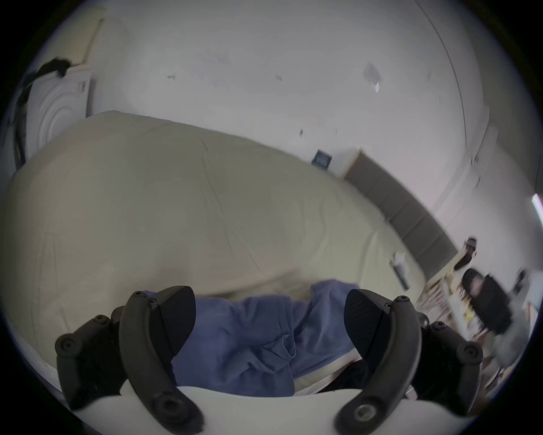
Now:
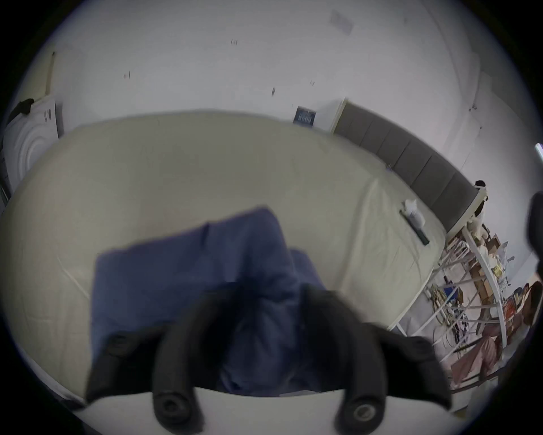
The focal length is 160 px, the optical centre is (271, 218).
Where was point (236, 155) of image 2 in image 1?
[282, 206]
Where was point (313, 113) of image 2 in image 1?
[330, 157]
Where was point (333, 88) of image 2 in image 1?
[352, 137]
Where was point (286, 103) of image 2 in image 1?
[308, 145]
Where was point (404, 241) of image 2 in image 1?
[390, 286]
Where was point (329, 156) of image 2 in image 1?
[342, 210]
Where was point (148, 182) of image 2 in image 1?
[222, 223]
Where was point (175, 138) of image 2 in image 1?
[227, 173]
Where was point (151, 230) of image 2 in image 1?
[239, 270]
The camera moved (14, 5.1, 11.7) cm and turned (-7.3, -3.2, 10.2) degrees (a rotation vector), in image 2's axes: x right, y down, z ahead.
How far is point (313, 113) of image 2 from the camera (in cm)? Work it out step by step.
Match in image 1: (330, 157)
Lens distortion: too large to triangulate
Depth ~ 108.8 cm
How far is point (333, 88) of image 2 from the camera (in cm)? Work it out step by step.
Match in image 1: (352, 137)
Lens distortion: too large to triangulate
Depth ~ 94.9 cm
